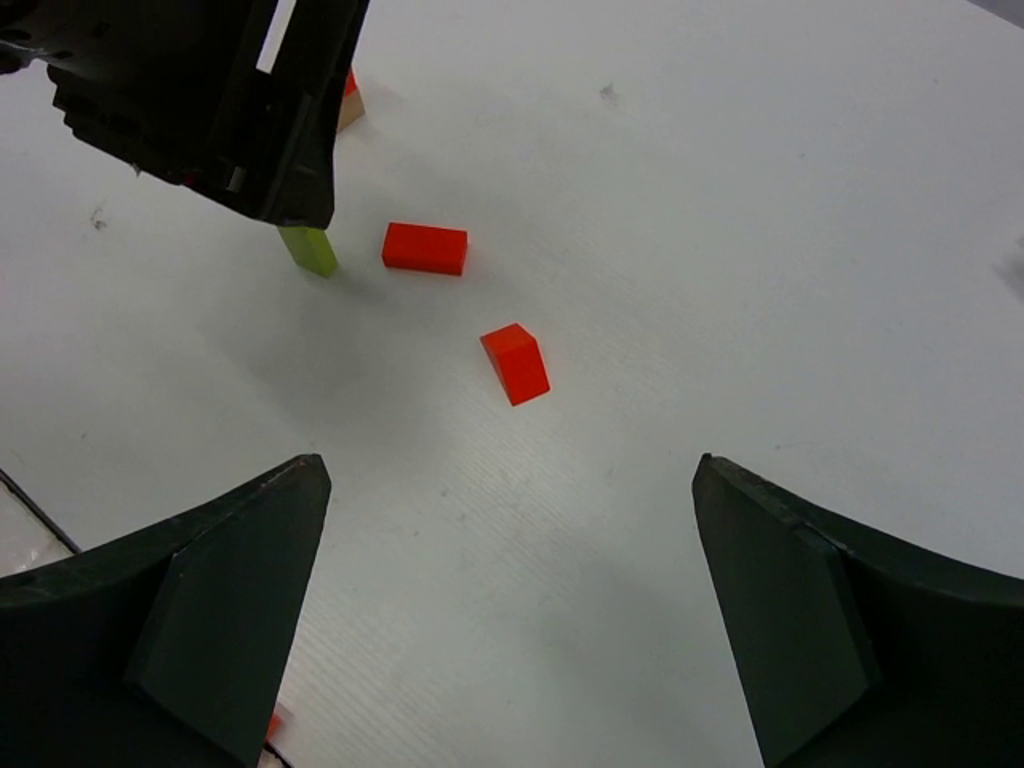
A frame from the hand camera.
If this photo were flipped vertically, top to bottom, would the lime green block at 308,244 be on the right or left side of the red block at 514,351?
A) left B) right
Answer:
A)
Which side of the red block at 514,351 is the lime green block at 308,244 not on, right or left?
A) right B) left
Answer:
A)
